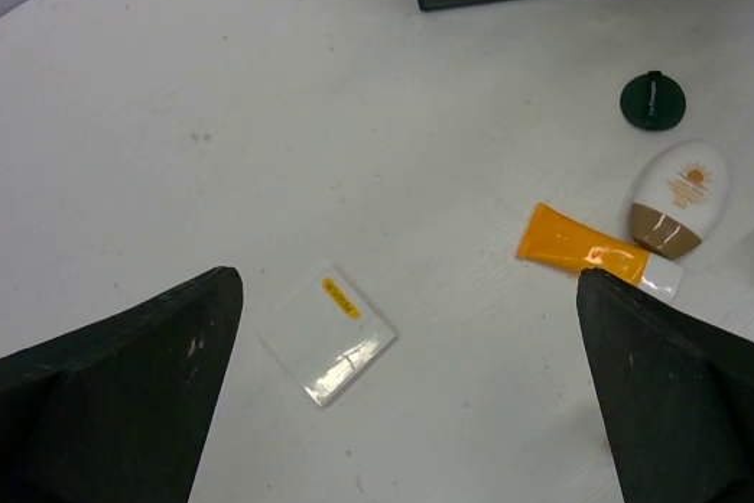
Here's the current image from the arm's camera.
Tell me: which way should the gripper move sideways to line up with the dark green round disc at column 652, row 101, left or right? Right.
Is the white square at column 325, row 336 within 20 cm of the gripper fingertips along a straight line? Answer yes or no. No.
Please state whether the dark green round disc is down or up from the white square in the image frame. Up.
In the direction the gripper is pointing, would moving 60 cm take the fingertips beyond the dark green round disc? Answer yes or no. Yes.
